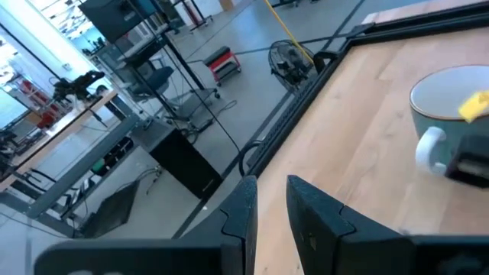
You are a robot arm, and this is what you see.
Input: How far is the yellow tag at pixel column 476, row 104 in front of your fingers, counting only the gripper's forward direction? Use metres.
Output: approx. 0.156 m
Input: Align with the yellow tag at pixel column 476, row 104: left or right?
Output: right
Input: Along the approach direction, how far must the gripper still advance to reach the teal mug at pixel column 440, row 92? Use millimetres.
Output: approx. 193 mm
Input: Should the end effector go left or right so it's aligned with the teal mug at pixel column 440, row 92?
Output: right
